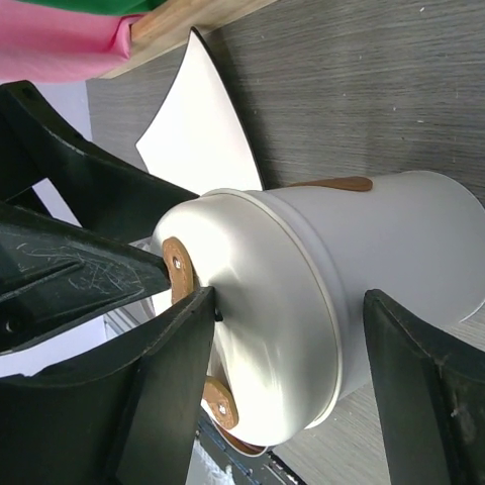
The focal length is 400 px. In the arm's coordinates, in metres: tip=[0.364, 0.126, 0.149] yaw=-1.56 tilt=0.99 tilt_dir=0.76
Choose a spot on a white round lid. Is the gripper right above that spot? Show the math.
White round lid: at (275, 351)
Where the gripper would land: (290, 294)
Offset right in the picture ≈ 0.011 m (measured parallel to the ground, though from here the point appears left of the landing spot)
Offset up in the picture ≈ -0.013 m
Picture right, in the arm's axes = (cos(yaw), sin(yaw)) = (cos(-1.56), sin(-1.56)) = (0.011, -1.000)
Picture up, in the arm's axes = (-sin(yaw), cos(yaw)) = (1.000, 0.011)
Move = offset right × picture right + offset up × picture up = 0.011 × (0.011, -1.000) + (-0.013) × (1.000, 0.011) = (-0.013, -0.011) m
Target = tip + move = (0.364, 0.126) + (-0.013, -0.011) = (0.351, 0.115) m
Distance to move = √((-0.013)² + (-0.011)²) = 0.017 m
Lined up (within 0.02 m)? 0.017 < 0.02, so yes
